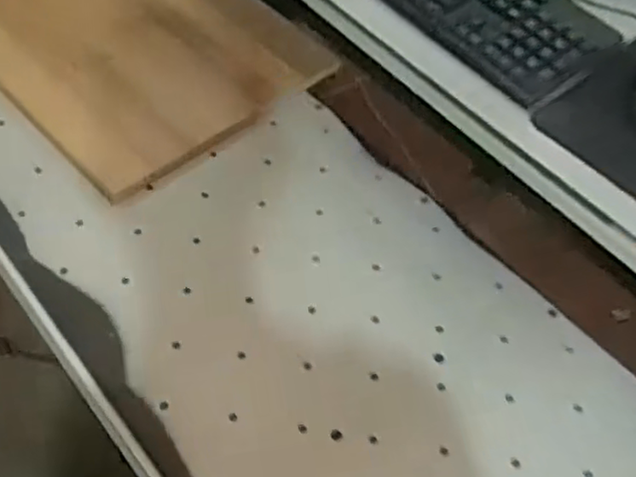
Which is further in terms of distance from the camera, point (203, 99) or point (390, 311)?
point (203, 99)

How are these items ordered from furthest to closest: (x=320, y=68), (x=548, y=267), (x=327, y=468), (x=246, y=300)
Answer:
(x=320, y=68) > (x=548, y=267) > (x=246, y=300) > (x=327, y=468)

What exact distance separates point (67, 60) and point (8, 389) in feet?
3.26

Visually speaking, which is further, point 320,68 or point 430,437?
point 320,68

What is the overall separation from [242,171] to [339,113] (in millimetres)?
173

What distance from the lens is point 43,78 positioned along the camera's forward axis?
33.58 inches

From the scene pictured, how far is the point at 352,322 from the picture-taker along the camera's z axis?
0.74 m

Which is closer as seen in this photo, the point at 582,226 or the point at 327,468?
the point at 327,468

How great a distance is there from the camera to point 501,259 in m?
0.83

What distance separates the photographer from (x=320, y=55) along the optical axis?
0.95m

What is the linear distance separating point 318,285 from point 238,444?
214 millimetres

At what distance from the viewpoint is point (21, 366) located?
1.52 meters

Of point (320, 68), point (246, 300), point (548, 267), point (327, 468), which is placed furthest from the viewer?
point (320, 68)

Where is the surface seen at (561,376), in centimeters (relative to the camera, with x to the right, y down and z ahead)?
(24.9, 15.0, 74.0)

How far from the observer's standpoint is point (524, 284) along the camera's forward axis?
2.643 ft

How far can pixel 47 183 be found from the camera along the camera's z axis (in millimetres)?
765

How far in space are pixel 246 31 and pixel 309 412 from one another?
552mm

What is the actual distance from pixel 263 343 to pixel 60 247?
259 millimetres

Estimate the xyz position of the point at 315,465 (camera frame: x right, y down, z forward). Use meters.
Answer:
(-0.004, 0.223, 0.631)

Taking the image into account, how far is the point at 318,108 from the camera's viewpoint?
0.92 meters

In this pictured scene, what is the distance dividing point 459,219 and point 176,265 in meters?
0.36

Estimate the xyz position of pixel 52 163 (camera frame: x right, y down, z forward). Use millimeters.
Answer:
(-331, -93, 782)

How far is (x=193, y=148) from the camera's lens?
2.733 ft
